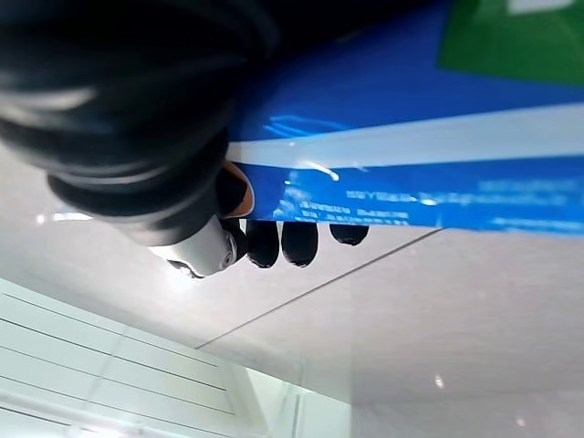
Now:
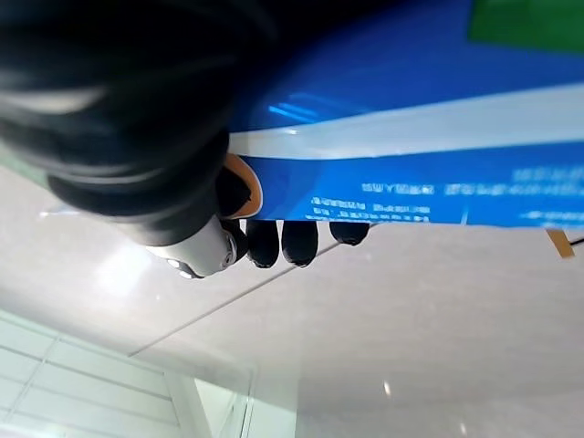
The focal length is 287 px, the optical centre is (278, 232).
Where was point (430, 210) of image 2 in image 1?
on the gripper
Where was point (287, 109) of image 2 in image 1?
moved
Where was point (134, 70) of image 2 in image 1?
on the gripper
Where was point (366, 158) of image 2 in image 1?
moved
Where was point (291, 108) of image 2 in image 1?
moved
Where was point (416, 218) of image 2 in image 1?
on the gripper
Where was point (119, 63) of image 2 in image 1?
on the gripper
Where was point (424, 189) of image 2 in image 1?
moved
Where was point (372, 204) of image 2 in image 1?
on the gripper
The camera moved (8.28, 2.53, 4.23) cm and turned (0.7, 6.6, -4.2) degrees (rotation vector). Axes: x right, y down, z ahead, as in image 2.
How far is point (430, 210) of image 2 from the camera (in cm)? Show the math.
Same point in image 1: it moves with the camera, so can't triangulate
Depth by eye: about 6.5 cm
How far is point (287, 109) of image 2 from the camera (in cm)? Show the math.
Same point in image 1: it moved, so can't triangulate
Depth by eye: about 6.6 cm
